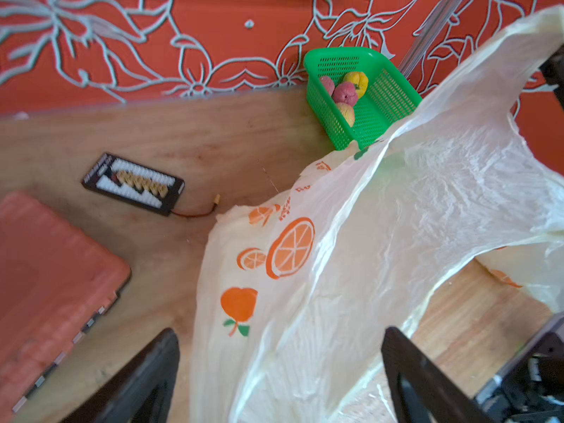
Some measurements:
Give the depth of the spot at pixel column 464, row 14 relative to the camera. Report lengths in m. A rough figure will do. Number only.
0.64
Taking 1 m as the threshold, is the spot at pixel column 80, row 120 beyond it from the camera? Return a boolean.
False
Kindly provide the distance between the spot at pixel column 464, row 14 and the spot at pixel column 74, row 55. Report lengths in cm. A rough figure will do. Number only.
92
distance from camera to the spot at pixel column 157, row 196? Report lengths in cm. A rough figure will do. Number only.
40
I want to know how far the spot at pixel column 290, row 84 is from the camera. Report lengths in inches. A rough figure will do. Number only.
26
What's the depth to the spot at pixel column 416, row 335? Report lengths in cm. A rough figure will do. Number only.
42
